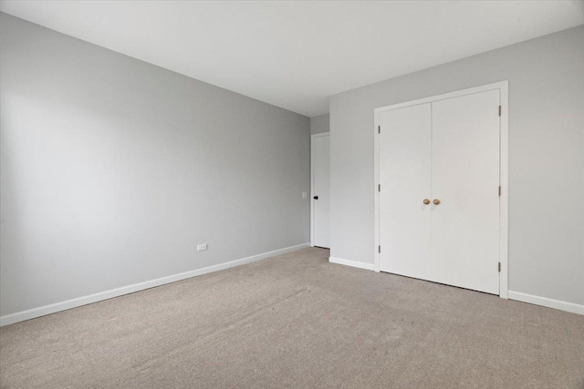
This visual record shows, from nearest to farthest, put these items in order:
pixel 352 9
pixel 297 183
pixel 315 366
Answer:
1. pixel 315 366
2. pixel 352 9
3. pixel 297 183

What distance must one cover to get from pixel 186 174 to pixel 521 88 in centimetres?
385

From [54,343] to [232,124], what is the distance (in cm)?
311

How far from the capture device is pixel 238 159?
13.6 ft

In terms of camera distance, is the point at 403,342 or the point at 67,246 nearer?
the point at 403,342

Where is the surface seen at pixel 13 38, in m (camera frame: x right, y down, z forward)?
(-2.38, -1.33, 2.30)

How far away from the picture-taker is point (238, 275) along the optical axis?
3.61 meters

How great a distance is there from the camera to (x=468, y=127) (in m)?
2.99

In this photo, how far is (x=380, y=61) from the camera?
3.09 meters

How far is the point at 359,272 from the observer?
3.69 metres

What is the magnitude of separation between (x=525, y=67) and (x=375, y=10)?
5.64 ft

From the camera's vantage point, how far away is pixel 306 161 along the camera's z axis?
211 inches

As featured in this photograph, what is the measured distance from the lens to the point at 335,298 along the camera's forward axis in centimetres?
280

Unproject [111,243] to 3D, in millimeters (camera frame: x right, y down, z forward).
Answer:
(-1913, 523, 2859)

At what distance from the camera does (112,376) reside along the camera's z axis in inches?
64.6

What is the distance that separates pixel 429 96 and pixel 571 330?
259 centimetres

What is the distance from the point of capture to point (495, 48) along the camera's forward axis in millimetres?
2814

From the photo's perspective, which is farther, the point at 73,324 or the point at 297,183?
the point at 297,183

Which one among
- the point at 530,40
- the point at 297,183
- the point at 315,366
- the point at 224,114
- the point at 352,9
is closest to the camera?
the point at 315,366

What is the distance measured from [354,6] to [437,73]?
1605 millimetres

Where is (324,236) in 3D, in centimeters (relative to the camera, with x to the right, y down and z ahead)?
(64, 83, 530)

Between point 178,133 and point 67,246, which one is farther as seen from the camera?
point 178,133

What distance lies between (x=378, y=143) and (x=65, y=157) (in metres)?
3.54
